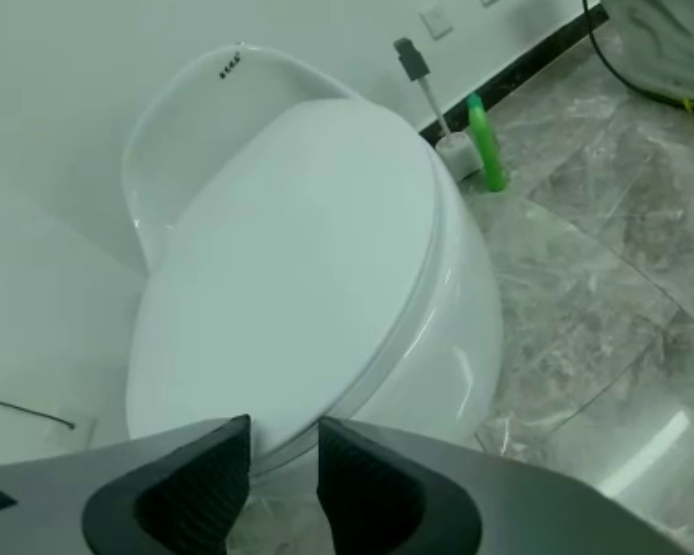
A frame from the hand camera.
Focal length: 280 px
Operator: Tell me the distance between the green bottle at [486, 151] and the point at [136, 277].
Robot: 107.5 centimeters
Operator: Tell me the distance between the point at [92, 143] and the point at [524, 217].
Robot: 111.0 centimeters
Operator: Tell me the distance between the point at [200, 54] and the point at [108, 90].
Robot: 26.4 centimeters
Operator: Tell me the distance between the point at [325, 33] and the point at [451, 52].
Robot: 39.7 centimeters
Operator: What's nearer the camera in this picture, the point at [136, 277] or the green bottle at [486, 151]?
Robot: the green bottle at [486, 151]
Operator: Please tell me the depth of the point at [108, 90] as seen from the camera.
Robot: 47.1 centimeters
